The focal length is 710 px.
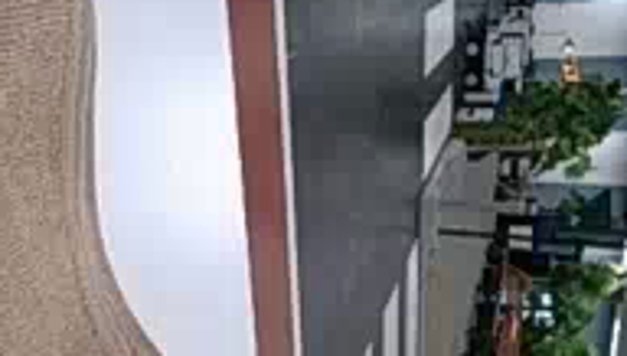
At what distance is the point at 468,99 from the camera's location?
911.9 centimetres

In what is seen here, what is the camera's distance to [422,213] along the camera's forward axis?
21.675 feet

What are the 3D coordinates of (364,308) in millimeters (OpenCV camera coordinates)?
(310, 861, 4716)

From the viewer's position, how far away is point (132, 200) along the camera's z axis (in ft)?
1.011

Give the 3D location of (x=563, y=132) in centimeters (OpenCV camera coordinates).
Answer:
(275.5, -48.9, 874.0)

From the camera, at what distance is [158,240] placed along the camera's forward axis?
333 millimetres

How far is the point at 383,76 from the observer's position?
487.7 centimetres

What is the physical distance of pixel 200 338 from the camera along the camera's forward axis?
15.08 inches

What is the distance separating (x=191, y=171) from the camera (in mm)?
361

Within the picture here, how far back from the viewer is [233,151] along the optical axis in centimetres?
40.7

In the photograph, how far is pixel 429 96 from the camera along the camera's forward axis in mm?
6780

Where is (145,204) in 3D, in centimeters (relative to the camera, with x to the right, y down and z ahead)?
(-7.8, 1.2, 32.0)
